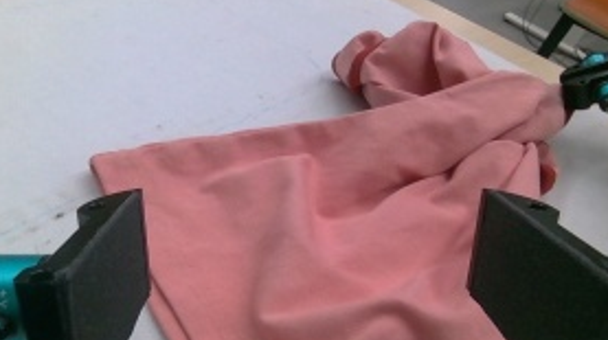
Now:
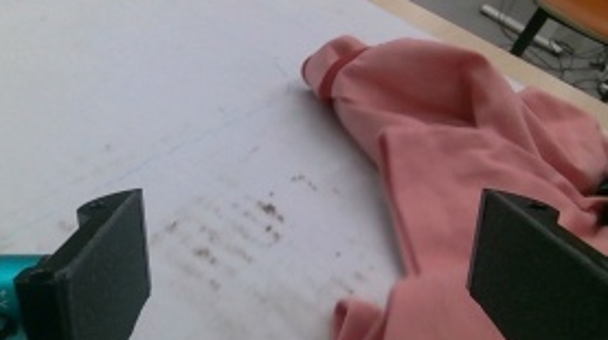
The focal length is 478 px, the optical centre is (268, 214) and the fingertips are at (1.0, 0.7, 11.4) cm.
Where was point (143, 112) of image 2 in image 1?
[189, 98]
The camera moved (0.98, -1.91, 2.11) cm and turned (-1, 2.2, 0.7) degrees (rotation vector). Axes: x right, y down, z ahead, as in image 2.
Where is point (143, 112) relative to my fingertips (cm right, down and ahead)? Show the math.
Same point in image 1: (189, 98)
Lens distortion: small
Corrected for the turn = (189, 98) rotated by (1, -2.2, -0.7) degrees = (168, 89)
Parallax in x = 168 - 143 = 25 px
Pixels from centre = 168 - 268 = -100 px
Depth = (focal length · move right - pixels from centre · move ahead) / parallax = (478 · 0.98 - (-100) · 2.11) / 25 = (468.44 - (-211)) / 25 = 679.44 / 25 = 27.2 cm
Right of the camera = (x - centre x) · depth / focal length = (143 - 268) · 27.2 / 478 = -7.1 cm
Down from the camera = (y - centre y) · depth / focal length = (112 - 214) · 27.2 / 478 = -5.8 cm
Offset = (right, down, depth) - fingertips = (-7.1, -5.8, 27.2) - (1.0, 0.7, 11.4) = (-8.1, -6.5, 15.8) cm
Between the fingers? no
